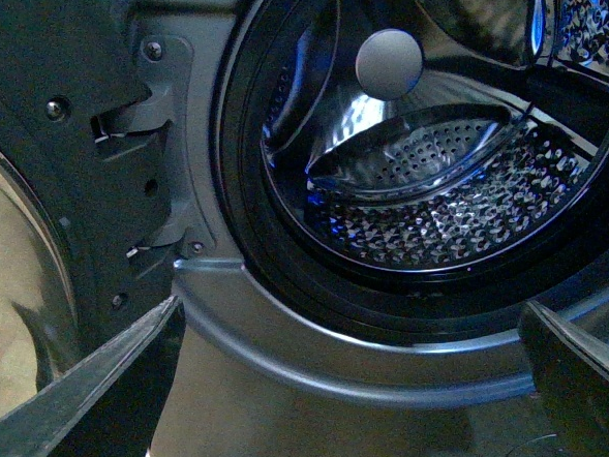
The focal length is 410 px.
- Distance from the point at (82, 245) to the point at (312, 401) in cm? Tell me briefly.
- About 30.9 centimetres apart.
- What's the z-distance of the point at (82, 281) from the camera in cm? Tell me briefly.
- Looks like 22.6 centimetres.
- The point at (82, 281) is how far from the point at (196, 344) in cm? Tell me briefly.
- Estimated: 18.0 centimetres.
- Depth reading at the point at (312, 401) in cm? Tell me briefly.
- 43.9 centimetres, roughly.
